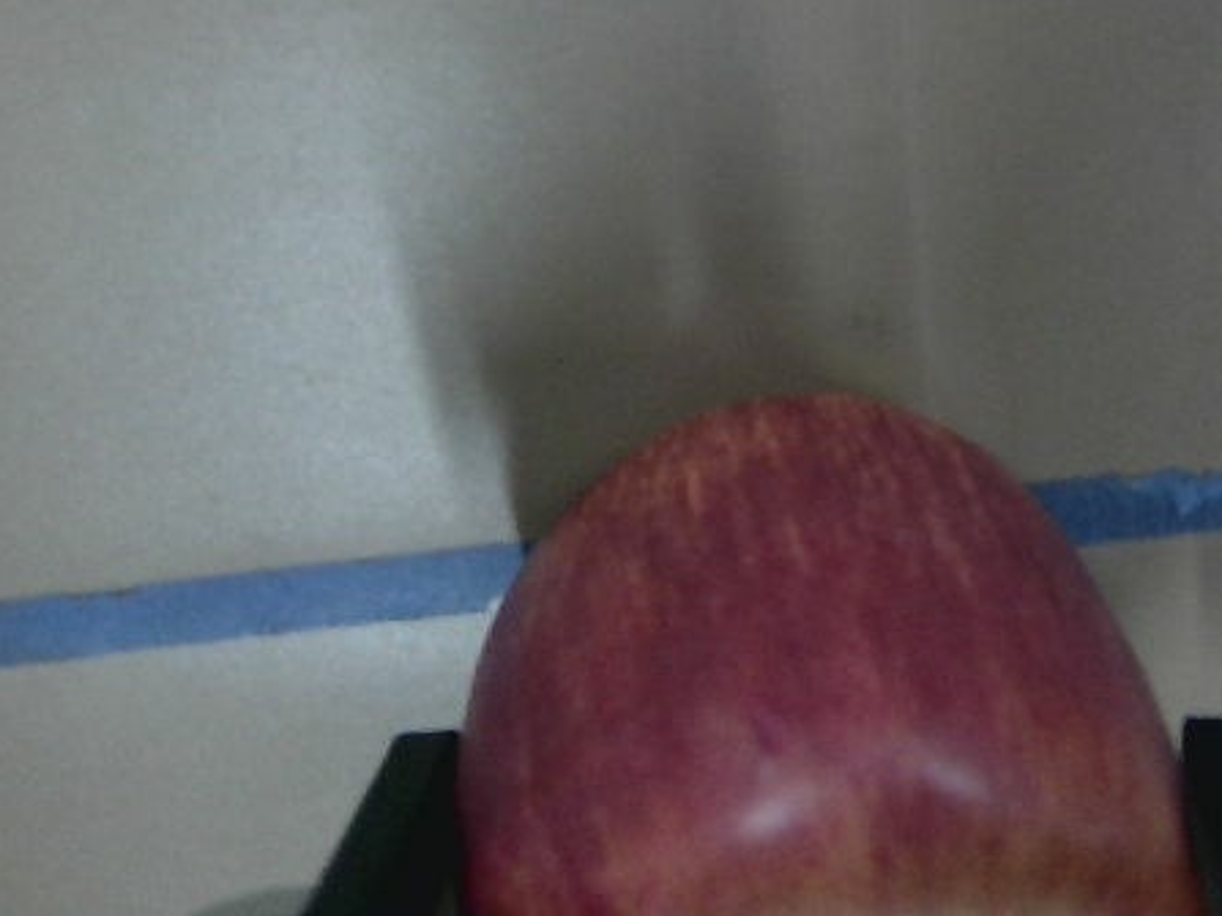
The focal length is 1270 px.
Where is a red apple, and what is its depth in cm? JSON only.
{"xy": [810, 701], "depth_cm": 12.9}
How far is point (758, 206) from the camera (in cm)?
14.6
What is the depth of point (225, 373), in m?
0.153
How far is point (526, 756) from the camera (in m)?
0.136
